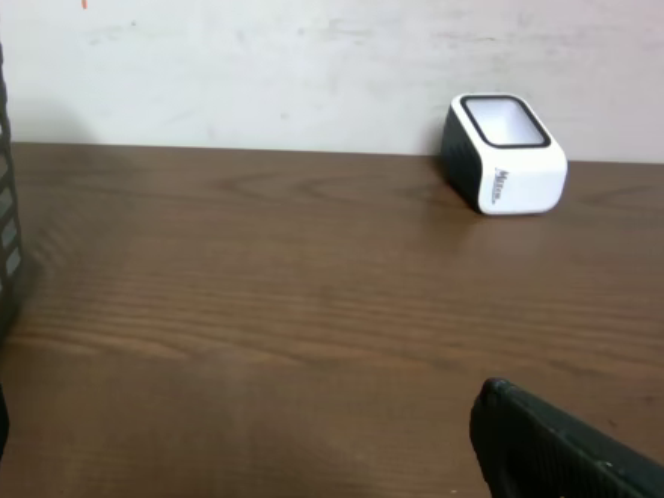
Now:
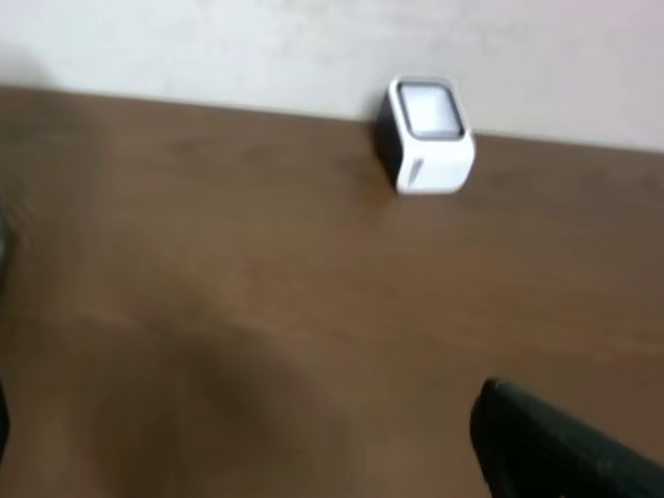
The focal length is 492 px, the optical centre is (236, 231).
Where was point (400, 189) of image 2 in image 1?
[483, 209]
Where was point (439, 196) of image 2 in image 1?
[531, 216]
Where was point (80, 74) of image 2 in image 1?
[119, 126]
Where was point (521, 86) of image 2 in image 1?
[600, 103]
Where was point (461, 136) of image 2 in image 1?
[547, 144]
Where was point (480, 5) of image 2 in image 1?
[540, 14]
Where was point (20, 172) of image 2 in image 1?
[49, 211]
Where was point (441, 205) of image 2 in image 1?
[535, 225]
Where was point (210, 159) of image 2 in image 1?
[258, 193]
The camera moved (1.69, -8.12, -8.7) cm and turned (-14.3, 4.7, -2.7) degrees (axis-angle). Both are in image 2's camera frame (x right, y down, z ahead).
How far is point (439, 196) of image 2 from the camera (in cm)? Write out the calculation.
Match in image 1: (531, 216)
Lens distortion: small
Without the rotation = (531, 216) rotated by (14.3, -4.7, 2.7) degrees = (491, 106)
Shift in y = 106 − 196 = -90 px
Pixels from centre = 106 − 231 = -125 px
Depth = (focal length × move down − pixels from centre × move ahead) ÷ shift = (492 × (-8.12) − (-125) × (-8.7)) ÷ (-90) = (-3995.04 − 1087.5) ÷ (-90) = -5082.54 ÷ (-90) = 56.5 cm
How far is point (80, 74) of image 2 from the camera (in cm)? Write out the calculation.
Match in image 1: (119, 126)
Lens distortion: small
Without the rotation = (119, 126) rotated by (14.3, -4.7, 2.7) degrees = (71, -25)
Shift in y = -25 − 74 = -99 px
Pixels from centre = -25 − 231 = -256 px
Depth = (focal length × move down − pixels from centre × move ahead) ÷ shift = (492 × (-8.12) − (-256) × (-8.7)) ÷ (-99) = (-3995.04 − 2227.2) ÷ (-99) = -6222.24 ÷ (-99) = 62.9 cm
